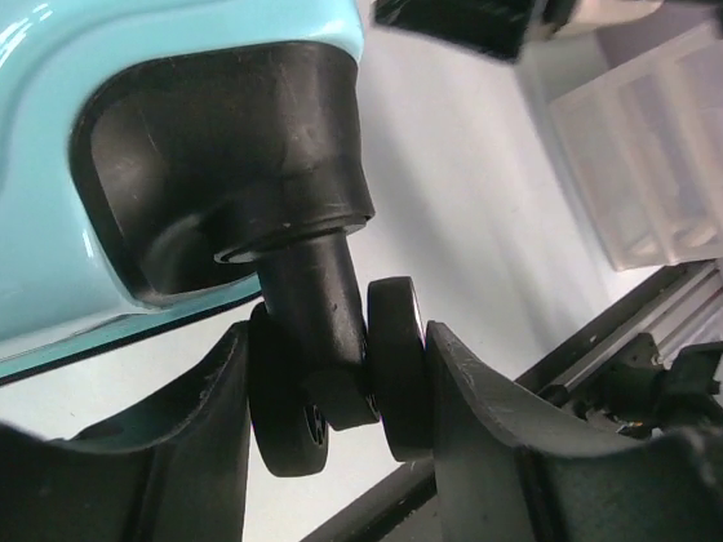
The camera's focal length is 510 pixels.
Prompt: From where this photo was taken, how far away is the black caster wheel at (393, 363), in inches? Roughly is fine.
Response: 5 in

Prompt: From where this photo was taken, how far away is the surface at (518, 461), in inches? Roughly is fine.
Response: 3 in

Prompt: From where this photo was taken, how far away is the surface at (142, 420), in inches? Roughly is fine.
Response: 3 in

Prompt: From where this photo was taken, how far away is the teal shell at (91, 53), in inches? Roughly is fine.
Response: 4 in

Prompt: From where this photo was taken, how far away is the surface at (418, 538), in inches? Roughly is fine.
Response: 17 in

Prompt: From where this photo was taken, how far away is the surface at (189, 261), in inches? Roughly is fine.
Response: 5 in

